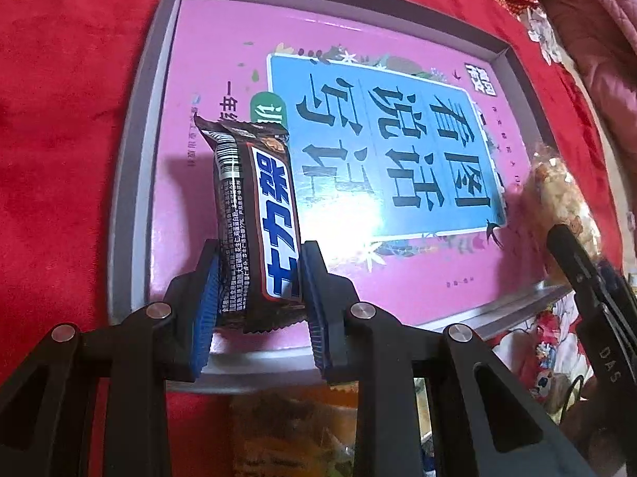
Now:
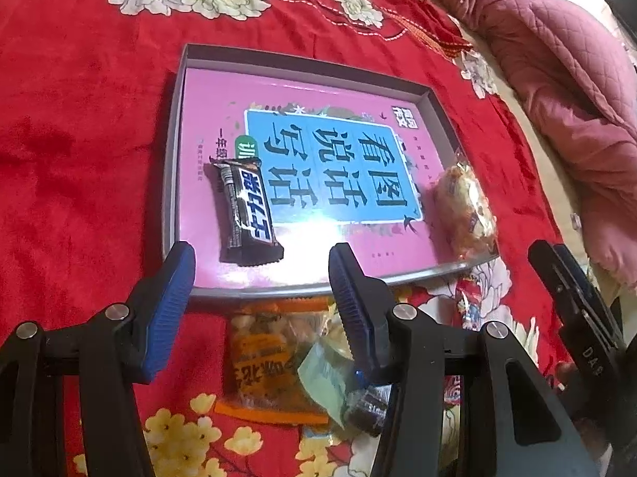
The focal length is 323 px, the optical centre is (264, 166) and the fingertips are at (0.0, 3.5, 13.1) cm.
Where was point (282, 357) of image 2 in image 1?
out of view
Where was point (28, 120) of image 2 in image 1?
out of view
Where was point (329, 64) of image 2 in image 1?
out of view
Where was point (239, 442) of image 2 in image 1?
out of view
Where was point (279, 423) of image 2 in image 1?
out of view
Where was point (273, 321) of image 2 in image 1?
[296, 421]
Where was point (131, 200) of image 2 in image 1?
[85, 195]
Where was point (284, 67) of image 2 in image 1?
out of view
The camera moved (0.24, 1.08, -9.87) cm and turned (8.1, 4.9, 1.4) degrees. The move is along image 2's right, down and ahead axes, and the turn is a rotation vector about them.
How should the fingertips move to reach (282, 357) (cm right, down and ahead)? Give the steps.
Same point in image 1: out of view, so can't triangulate
Depth by eye ≈ 16.0 cm
Right of the camera ≈ 1.0 cm
Down from the camera ≈ 10.9 cm
From the fingertips = (right, down, depth) − fingertips = (1.0, 10.9, 16.0) − (0.0, 3.5, 13.1) = (1.0, 7.4, 2.9) cm
Would closing now pinch that exact spot? no
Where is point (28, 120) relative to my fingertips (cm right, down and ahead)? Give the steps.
Same point in image 1: out of view, so can't triangulate
Depth by eye ≈ 21.3 cm
Right of the camera ≈ -19.5 cm
Down from the camera ≈ -3.8 cm
From the fingertips = (right, down, depth) − fingertips = (-19.5, -3.8, 21.3) − (0.0, 3.5, 13.1) = (-19.5, -7.3, 8.2) cm
Would closing now pinch that exact spot? no
